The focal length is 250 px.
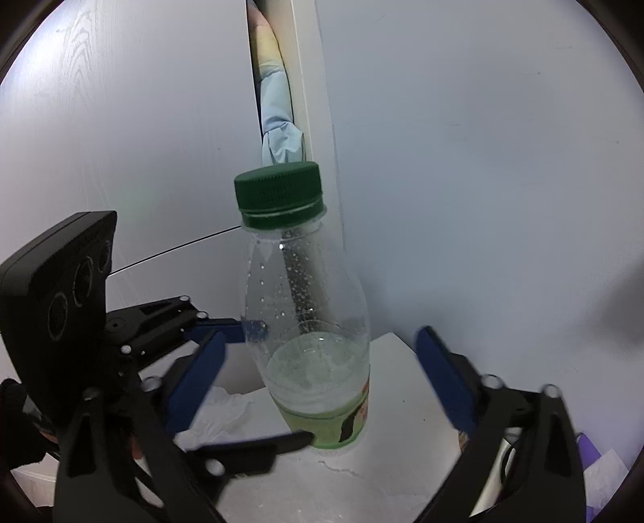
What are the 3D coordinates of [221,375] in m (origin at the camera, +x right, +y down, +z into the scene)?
(-0.173, 0.189, 0.370)

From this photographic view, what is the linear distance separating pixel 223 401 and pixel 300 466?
106mm

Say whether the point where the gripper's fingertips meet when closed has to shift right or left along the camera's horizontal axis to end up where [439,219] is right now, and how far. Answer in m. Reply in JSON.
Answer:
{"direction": "right", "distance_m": 0.097}

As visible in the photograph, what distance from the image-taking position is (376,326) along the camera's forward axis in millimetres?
329

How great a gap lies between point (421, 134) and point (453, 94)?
1.87 inches

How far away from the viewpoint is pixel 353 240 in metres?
0.311

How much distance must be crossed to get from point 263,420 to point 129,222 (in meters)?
0.270

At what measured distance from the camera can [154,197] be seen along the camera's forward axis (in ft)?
0.763

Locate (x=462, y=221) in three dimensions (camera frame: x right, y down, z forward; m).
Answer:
(0.109, -0.035, 0.165)

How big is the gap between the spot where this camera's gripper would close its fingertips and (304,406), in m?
0.041

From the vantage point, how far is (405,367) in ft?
0.779

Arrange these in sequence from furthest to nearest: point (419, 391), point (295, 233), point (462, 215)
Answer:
point (419, 391), point (462, 215), point (295, 233)

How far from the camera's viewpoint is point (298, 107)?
25.3 centimetres

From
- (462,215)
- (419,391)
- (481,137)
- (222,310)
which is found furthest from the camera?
(222,310)

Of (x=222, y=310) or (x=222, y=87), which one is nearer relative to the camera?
(x=222, y=87)

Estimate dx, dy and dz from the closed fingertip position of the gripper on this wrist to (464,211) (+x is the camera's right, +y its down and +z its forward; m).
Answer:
(0.107, -0.079, 0.030)

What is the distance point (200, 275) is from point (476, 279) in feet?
1.027

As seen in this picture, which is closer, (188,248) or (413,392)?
(413,392)

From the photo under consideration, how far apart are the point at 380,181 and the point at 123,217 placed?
299 mm

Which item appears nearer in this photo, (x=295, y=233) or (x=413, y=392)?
(x=295, y=233)

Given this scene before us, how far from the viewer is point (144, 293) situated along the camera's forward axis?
263 mm

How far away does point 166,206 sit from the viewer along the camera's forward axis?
0.244 m

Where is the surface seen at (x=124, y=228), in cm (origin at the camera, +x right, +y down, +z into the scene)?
(-23.9, -4.6, 22.4)

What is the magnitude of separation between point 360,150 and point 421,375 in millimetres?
248

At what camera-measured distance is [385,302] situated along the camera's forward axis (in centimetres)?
29.4

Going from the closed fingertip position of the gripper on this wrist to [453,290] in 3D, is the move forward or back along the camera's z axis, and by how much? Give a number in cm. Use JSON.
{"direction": "forward", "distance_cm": 6.6}

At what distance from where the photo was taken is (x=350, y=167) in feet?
0.872
